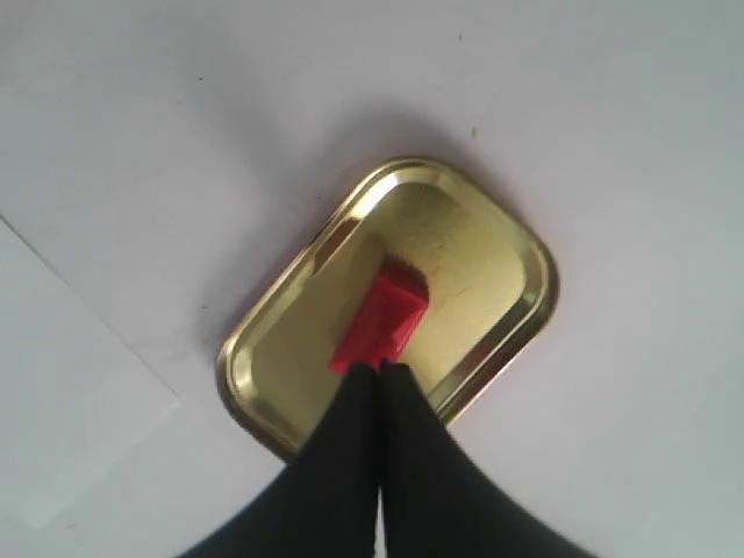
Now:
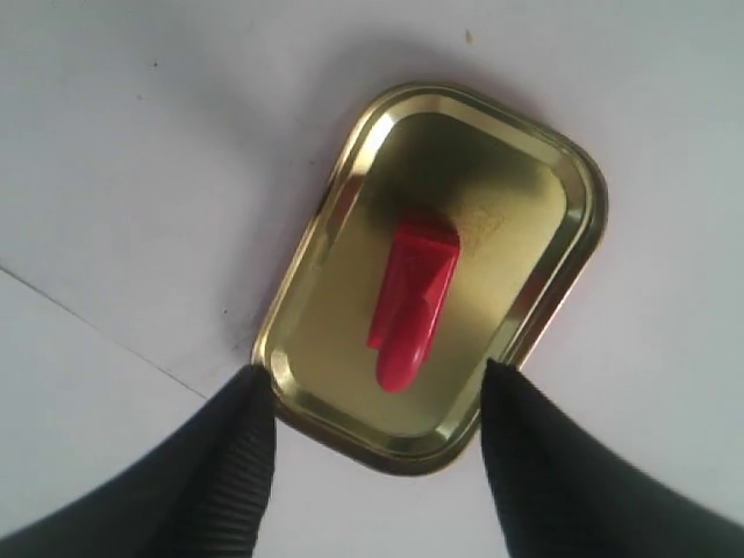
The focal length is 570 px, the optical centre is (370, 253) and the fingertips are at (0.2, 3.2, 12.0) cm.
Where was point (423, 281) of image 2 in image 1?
[392, 323]
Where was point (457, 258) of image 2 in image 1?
[424, 311]
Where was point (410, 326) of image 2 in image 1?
[375, 358]
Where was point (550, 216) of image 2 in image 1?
[508, 295]
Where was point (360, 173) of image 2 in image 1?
[357, 218]
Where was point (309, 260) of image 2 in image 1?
[293, 280]
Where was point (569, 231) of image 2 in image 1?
[520, 311]
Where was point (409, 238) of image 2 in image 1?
[387, 284]
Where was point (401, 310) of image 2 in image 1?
[369, 342]
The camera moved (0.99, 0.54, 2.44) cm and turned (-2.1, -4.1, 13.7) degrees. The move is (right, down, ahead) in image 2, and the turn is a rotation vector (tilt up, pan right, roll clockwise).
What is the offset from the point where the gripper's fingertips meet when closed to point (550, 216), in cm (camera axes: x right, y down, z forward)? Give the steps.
Match in image 1: (508, 295)
Lens distortion: small
With the camera's turn undone = (508, 295) rotated by (2.1, 4.1, -13.7) degrees = (555, 235)
Shift in y = 235 - 216 = 19 px
Pixels from centre = 235 - 253 = -18 px
Depth = (focal length * move down - pixels from centre * move ahead) / shift = (570 * 0.54 - (-18) * 2.44) / 19 = (307.8 - (-43.92)) / 19 = 351.72 / 19 = 18.5 cm
Right of the camera = (x - centre x) * depth / focal length = (550 - 370) * 18.5 / 570 = 5.8 cm
Down from the camera = (y - centre y) * depth / focal length = (216 - 253) * 18.5 / 570 = -1.2 cm
Offset = (right, down, depth) - fingertips = (5.8, -1.2, 18.5) - (0.2, 3.2, 12.0) = (5.6, -4.4, 6.5) cm
Is that point where the fingertips would close? no
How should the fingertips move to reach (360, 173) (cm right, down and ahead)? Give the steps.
Match in image 1: (357, 218)
Lens distortion: small
With the camera's turn undone = (357, 218) rotated by (2.1, 4.1, -13.7) degrees = (387, 196)
Shift in x = 387 - 360 = 27 px
Pixels from centre = 387 - 370 = 17 px
Depth = (focal length * move right - pixels from centre * move ahead) / shift = (570 * 0.99 - 17 * 2.44) / 27 = (564.3 - 41.48) / 27 = 522.82 / 27 = 19.4 cm
Right of the camera = (x - centre x) * depth / focal length = (360 - 370) * 19.4 / 570 = -0.3 cm
Down from the camera = (y - centre y) * depth / focal length = (173 - 253) * 19.4 / 570 = -2.7 cm
Offset = (right, down, depth) - fingertips = (-0.3, -2.7, 19.4) - (0.2, 3.2, 12.0) = (-0.5, -5.9, 7.4) cm
Is that point where the fingertips would close? no
